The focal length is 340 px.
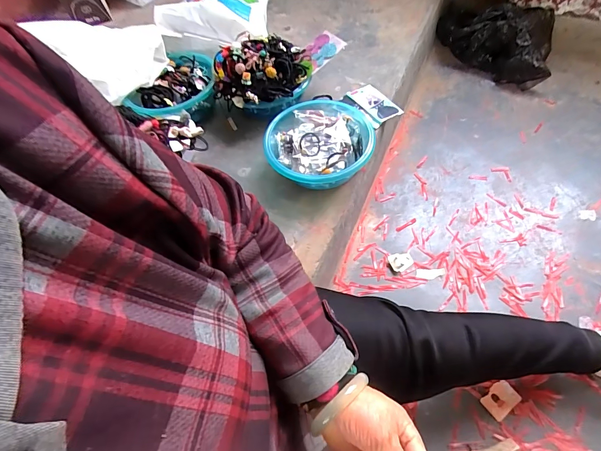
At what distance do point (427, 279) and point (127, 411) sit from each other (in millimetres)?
717

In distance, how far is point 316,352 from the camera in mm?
328

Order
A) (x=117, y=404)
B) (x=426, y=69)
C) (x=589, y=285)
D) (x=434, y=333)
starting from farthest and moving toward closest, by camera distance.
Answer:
(x=426, y=69) > (x=589, y=285) > (x=434, y=333) > (x=117, y=404)

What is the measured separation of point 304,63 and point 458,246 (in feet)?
1.906

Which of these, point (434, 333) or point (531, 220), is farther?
point (531, 220)

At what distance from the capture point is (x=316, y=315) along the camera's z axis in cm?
35.4

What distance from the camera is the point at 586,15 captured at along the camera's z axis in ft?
3.951

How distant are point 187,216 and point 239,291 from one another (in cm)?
13.8

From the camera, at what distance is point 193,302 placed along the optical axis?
0.240 metres

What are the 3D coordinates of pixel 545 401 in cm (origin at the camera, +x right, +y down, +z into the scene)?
(48.5, 34.8, 61.7)

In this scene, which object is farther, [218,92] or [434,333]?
[218,92]

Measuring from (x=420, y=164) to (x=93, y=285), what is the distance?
931mm

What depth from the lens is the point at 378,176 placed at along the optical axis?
3.140 ft

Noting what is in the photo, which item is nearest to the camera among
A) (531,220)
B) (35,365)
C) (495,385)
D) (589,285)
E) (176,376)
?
(35,365)

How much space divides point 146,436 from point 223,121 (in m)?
0.778

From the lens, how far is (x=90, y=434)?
16.9 cm

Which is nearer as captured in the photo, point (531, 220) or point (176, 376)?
point (176, 376)

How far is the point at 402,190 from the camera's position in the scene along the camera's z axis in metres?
0.929

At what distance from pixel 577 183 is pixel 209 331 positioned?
106.2 centimetres

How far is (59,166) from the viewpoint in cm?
17.6

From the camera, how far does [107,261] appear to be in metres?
0.193

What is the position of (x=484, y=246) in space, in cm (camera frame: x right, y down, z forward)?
(46.6, 5.3, 80.5)

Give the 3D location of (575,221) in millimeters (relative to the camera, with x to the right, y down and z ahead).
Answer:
(726, -12, 815)
